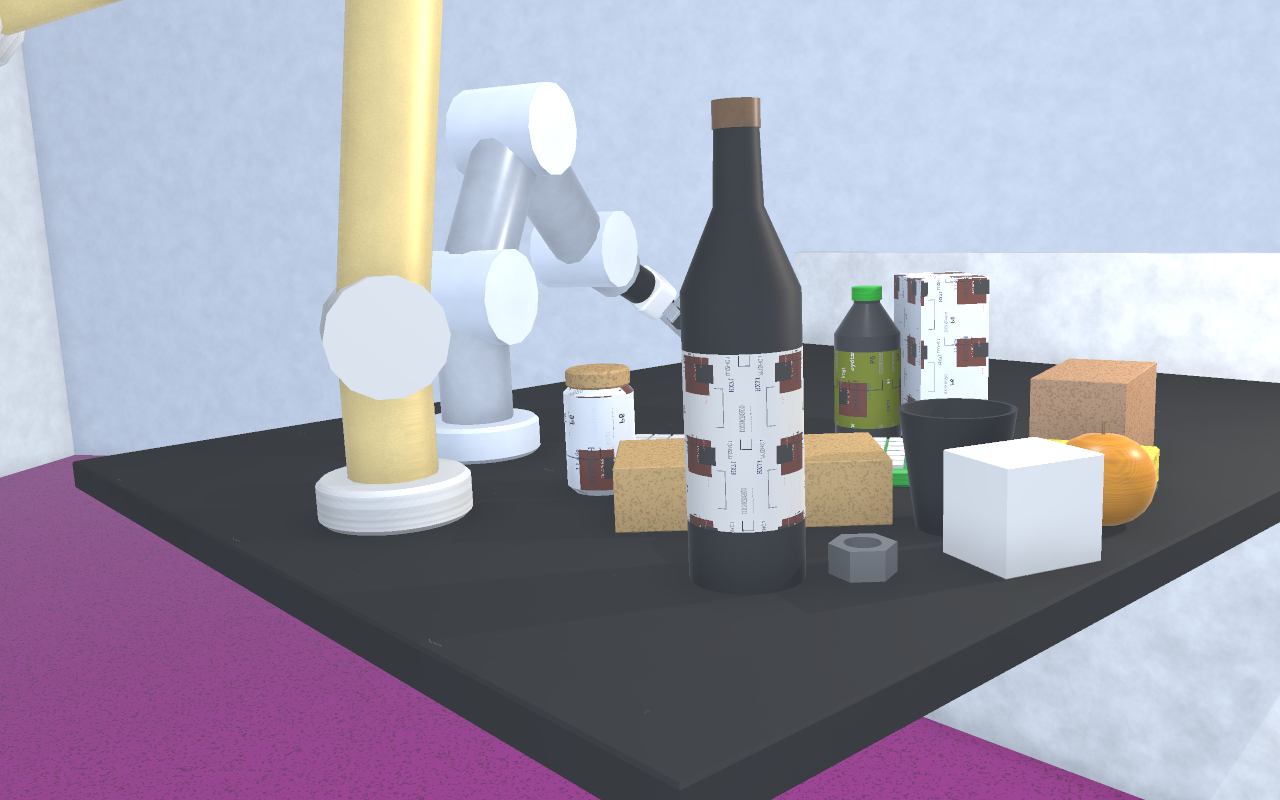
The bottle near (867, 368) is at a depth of one hundred nine centimetres.
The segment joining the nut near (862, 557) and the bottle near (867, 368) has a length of forty-two centimetres.
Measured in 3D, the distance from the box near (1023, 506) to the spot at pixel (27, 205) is four hundred twenty-two centimetres.
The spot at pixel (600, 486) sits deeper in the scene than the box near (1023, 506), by twenty-four centimetres.
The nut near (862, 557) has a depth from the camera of seventy centimetres.
